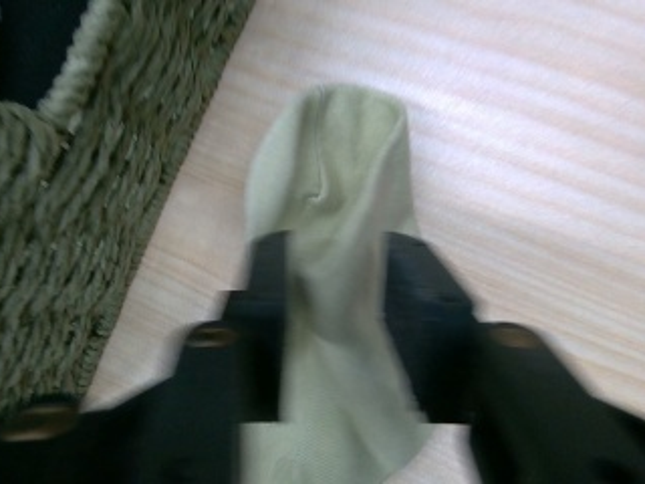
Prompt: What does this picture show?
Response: A black two-fingered gripper is positioned around a pale, soft piece of fabric that looks like a sock, lying on a light wooden surface beside a green woven item.

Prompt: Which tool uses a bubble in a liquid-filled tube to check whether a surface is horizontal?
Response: A spirit level does that.

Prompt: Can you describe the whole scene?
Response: A pale greenish-cream piece of cloth, probably a sock, lies on a light wood-grain surface between two dark gripper fingers. On the left is the edge of a green woven object that looks like a basket, with a dark interior at the top corner. The image is somewhat blurry, especially around the gripper.

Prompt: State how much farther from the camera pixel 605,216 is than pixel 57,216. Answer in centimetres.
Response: 4.6 centimetres

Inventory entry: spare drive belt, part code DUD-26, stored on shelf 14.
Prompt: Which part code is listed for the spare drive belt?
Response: The part code listed is DUD-26.

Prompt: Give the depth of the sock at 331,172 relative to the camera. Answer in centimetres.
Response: 13.7 centimetres

